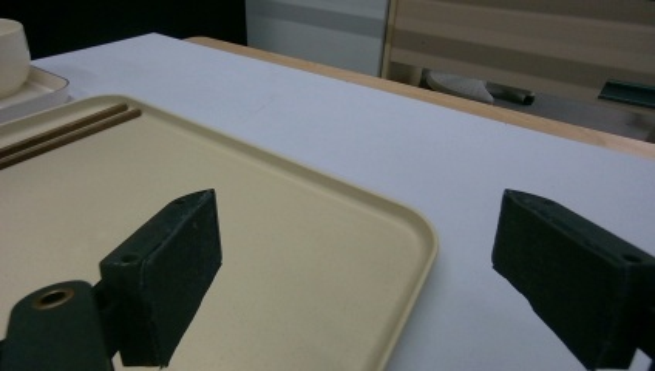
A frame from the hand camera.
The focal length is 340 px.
What is the distance between the camera and the point at (436, 54)?

Roughly 1360 mm.

Work out whether the point at (178, 255) or the point at (603, 56) is the more distant one.

The point at (603, 56).

How big is the depth gap between the point at (603, 67) and the point at (380, 245)?

Roughly 887 mm.

The point at (609, 181) or the point at (479, 252): which one is farther away from the camera?

The point at (609, 181).

